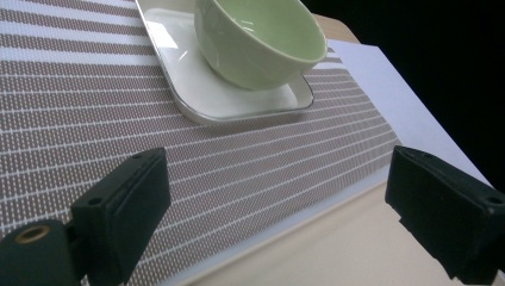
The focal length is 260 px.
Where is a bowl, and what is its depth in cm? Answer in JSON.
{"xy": [249, 50], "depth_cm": 18.3}
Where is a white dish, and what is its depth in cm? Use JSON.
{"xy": [212, 103], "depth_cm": 21.5}
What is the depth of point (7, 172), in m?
0.127
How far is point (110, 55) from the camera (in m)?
0.193
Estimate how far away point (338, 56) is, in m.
0.406
